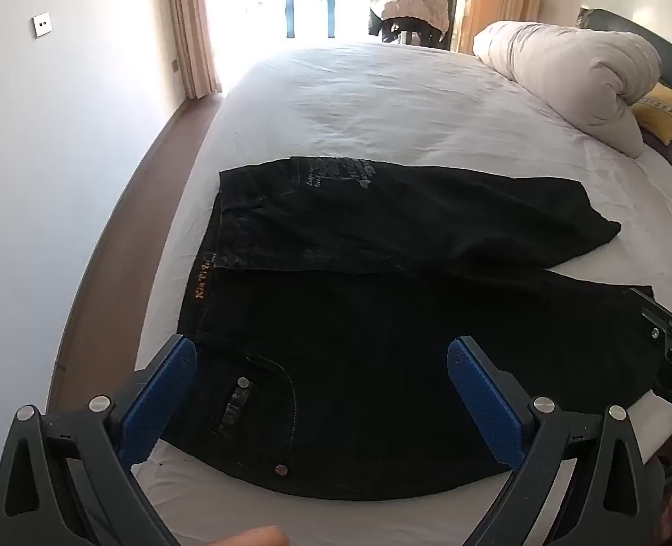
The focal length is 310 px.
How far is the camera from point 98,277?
111.7cm

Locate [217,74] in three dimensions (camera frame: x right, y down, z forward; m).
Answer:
(-1.027, -1.716, 2.103)

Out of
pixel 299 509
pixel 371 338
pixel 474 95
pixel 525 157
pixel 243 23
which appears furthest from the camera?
pixel 243 23

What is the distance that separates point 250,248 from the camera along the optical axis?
35.1cm

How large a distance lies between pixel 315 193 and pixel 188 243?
0.19m

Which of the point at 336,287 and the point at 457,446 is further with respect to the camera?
the point at 336,287

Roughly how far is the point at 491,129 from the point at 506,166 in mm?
183

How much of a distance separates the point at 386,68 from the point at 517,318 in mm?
932

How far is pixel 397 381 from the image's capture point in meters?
0.28

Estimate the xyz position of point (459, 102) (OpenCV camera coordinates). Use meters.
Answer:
(0.365, -0.487, 0.732)

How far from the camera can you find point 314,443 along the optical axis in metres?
0.23

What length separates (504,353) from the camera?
29.3 centimetres

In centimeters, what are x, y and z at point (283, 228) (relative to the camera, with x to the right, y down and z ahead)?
(-6.5, -5.6, 37.6)

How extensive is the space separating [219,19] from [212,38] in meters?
0.29

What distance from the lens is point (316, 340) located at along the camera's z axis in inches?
11.50

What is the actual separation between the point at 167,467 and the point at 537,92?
1.46 m

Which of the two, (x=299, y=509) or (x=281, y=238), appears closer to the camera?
(x=299, y=509)

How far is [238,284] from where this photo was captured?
1.051 ft

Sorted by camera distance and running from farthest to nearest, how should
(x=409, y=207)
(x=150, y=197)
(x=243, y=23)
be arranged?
(x=243, y=23), (x=150, y=197), (x=409, y=207)

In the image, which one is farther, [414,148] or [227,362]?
[414,148]

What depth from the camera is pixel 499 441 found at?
0.07 meters

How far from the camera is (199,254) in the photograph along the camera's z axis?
0.34 meters

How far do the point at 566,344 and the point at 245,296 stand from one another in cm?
39.3
